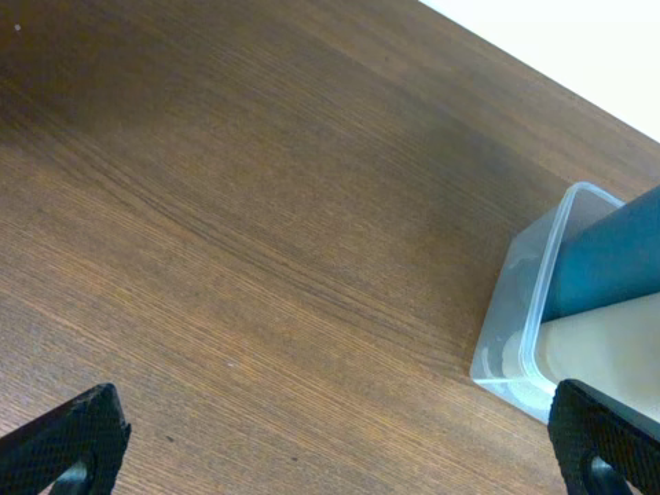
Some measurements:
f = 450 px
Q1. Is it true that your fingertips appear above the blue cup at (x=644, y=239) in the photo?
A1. no

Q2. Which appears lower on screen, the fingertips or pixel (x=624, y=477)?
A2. pixel (x=624, y=477)

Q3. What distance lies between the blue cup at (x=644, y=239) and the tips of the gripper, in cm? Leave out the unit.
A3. 29.2

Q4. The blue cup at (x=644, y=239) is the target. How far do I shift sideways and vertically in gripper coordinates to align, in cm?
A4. right 20.5 / down 5.5

